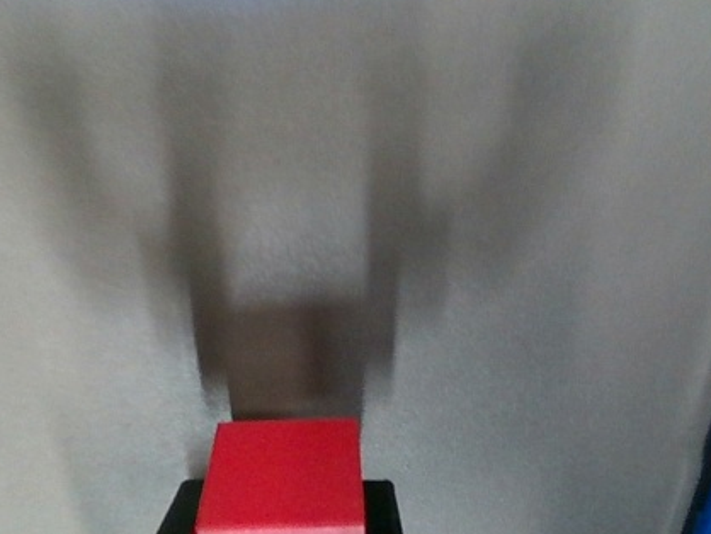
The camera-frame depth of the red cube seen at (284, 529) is 12.9 centimeters.
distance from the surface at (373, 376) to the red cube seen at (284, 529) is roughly 5.4 centimeters
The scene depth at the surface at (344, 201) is 15.4 centimeters.
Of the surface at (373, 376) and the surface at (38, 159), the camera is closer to the surface at (38, 159).
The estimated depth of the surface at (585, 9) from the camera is 14.1 centimeters.
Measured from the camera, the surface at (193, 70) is 13.8 centimeters away.
